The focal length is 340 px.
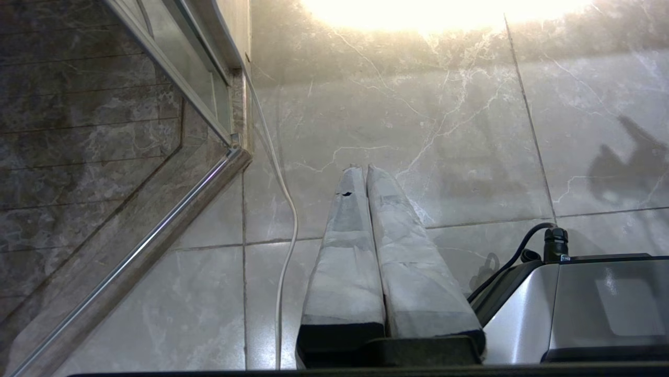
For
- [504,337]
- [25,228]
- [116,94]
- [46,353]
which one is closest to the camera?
[504,337]

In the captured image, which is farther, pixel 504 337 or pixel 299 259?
pixel 299 259

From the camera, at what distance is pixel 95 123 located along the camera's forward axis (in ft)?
2.174

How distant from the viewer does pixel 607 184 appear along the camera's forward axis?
0.641 metres

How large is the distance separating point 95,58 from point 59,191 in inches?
11.28

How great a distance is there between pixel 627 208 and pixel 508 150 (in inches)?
9.32

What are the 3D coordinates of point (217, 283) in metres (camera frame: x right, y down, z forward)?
(-0.203, 0.152, 0.602)

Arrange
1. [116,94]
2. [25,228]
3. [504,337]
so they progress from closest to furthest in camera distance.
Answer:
[504,337] → [25,228] → [116,94]

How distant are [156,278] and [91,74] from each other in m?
0.445

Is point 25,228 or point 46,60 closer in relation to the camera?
point 25,228

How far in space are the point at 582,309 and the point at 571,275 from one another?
0.036 metres

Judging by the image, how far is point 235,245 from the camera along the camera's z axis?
0.620 m

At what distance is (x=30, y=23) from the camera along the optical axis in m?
0.727

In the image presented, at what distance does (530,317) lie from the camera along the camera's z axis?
14.30 inches

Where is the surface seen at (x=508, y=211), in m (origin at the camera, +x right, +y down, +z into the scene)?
(0.332, 0.026, 0.633)

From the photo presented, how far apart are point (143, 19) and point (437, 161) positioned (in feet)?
1.706

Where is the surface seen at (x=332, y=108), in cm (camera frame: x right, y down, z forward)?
(0.2, -18.1, 69.5)

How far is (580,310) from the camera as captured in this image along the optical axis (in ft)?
1.187

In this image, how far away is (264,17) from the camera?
0.752m

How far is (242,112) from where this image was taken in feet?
2.171

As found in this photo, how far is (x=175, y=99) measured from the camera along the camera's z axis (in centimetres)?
66.7

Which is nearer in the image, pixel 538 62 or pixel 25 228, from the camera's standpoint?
pixel 25 228

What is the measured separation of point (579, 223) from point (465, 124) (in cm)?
27.7
